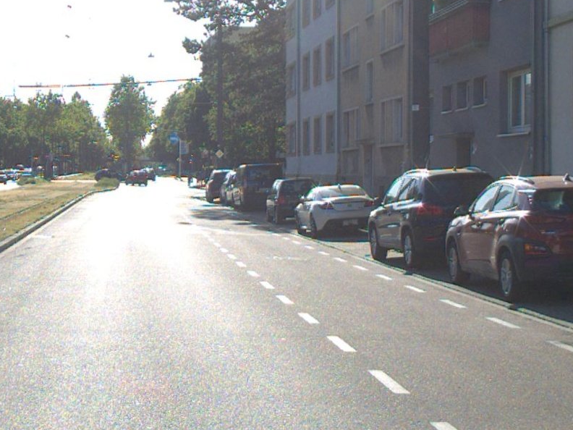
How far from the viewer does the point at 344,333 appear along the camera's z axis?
40.9 ft

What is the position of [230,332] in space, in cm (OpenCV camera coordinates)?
(-59, 117, 1229)

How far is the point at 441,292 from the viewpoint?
17.7 metres

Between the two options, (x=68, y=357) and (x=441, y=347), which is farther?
(x=441, y=347)

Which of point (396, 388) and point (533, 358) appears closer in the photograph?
point (396, 388)

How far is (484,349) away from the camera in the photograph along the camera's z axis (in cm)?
1162

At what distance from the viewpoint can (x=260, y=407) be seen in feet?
27.5

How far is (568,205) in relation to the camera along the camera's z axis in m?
15.2

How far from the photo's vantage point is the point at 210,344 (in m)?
11.4

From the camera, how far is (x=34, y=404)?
8.29 m

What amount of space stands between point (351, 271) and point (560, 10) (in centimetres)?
796

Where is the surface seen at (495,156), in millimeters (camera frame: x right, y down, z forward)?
(5095, -1376, 29378)

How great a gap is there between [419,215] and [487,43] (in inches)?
410

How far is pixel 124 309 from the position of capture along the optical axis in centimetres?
1439

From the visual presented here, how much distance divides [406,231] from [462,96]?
39.9ft

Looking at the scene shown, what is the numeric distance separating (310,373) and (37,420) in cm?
287

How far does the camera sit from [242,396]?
878 centimetres

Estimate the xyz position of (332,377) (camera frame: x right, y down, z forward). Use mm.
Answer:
(361, 1256, 9644)

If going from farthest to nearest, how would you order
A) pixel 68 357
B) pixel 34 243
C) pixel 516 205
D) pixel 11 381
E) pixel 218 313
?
pixel 34 243 > pixel 516 205 > pixel 218 313 > pixel 68 357 > pixel 11 381

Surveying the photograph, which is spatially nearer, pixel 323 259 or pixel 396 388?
pixel 396 388

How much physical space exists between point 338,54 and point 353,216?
20.8 meters

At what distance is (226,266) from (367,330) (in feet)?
29.7

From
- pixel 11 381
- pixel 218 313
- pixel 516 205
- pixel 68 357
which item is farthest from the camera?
pixel 516 205
